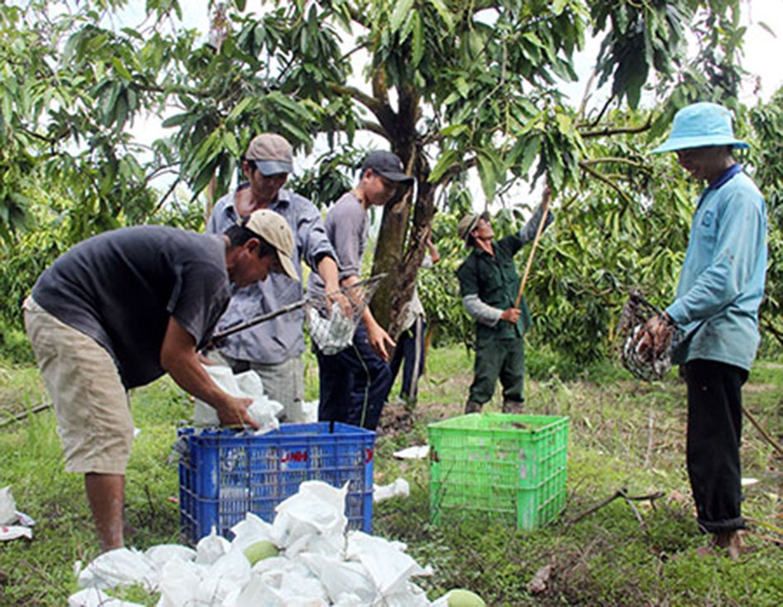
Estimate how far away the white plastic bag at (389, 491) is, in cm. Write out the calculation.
Edges: (372, 493), (409, 486)
Actual span ≈ 17.4 cm
Span in pixels = √((409 − 372)² + (493 − 486)²) = 38 px
Focal length ≈ 860 px
Depth = focal length × actual span ÷ span in pixels = 860 × 17.4 ÷ 38 = 393.8 cm
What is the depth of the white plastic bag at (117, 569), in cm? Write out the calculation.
Edges: (77, 570), (157, 572)
Actual span ≈ 23.1 cm
Span in pixels = √((157 − 77)² + (572 − 570)²) = 80 px
Depth = focal length × actual span ÷ span in pixels = 860 × 23.1 ÷ 80 = 248.3 cm
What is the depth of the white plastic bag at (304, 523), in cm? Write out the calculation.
Edges: (272, 523), (347, 523)
Actual span ≈ 22.2 cm
Span in pixels = 347 − 272 = 75 px
Depth = focal length × actual span ÷ span in pixels = 860 × 22.2 ÷ 75 = 254.6 cm
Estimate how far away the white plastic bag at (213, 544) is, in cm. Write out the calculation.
Edges: (222, 536), (196, 563)
Actual span ≈ 11.2 cm
Span in pixels = √((222 − 196)² + (563 − 536)²) = 37 px
Depth = focal length × actual span ÷ span in pixels = 860 × 11.2 ÷ 37 = 260.3 cm
